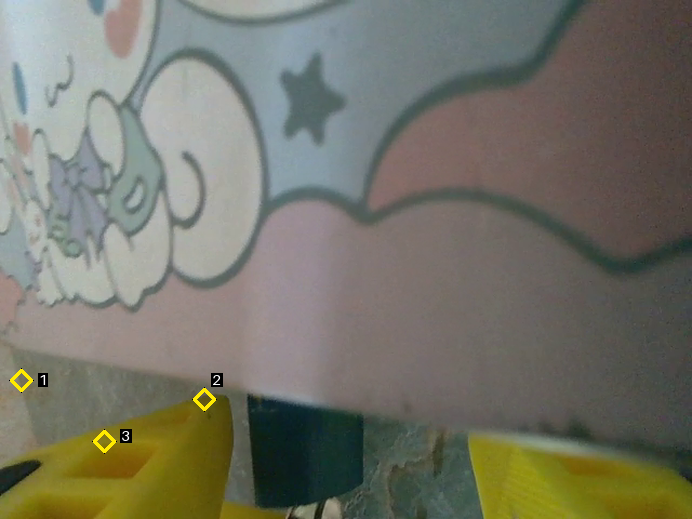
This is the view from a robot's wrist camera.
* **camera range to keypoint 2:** 86 millimeters
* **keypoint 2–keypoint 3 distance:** 20 millimeters
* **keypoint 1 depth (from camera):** 467 millimeters
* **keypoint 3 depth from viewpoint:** 70 millimeters
